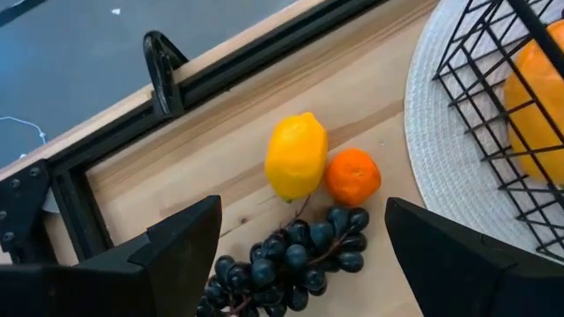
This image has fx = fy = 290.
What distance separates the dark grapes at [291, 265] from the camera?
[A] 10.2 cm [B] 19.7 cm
[B] 19.7 cm
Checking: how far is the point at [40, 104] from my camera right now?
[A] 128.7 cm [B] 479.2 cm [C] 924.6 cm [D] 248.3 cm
[A] 128.7 cm
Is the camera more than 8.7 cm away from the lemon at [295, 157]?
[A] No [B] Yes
[B] Yes
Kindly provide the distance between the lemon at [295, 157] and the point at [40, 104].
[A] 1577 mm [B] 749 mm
[A] 1577 mm
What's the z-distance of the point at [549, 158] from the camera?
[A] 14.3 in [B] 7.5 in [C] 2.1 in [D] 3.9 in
[B] 7.5 in
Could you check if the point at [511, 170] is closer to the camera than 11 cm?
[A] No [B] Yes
[A] No
